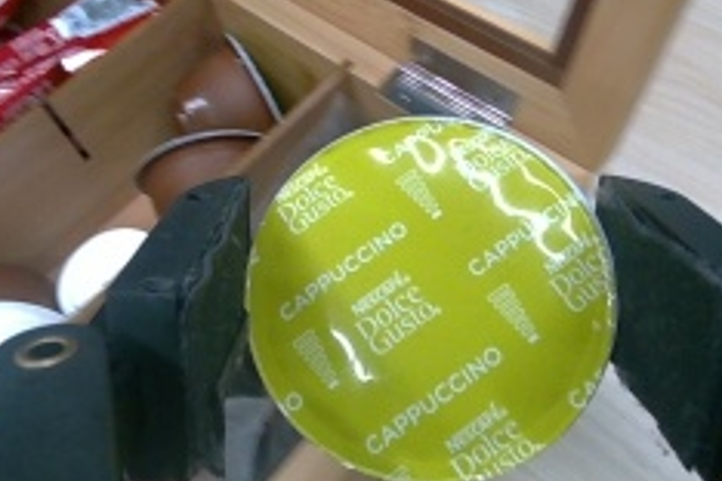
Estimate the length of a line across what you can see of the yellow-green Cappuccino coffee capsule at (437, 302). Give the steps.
Physical span ≈ 4.6 cm
Edges: (248, 302), (615, 302)
Apparent span = 615 - 248 = 367 px
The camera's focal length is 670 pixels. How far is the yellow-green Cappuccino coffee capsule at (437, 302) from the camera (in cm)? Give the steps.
Distance = focal length * physical span / apparent span = 670 * 4.6 / 367 = 8.4 cm
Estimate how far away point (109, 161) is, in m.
0.246
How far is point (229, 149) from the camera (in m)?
0.217
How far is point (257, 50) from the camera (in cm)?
24.0
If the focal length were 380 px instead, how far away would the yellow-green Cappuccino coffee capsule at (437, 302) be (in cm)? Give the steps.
Distance = focal length * physical span / apparent span = 380 * 4.6 / 367 = 4.8 cm
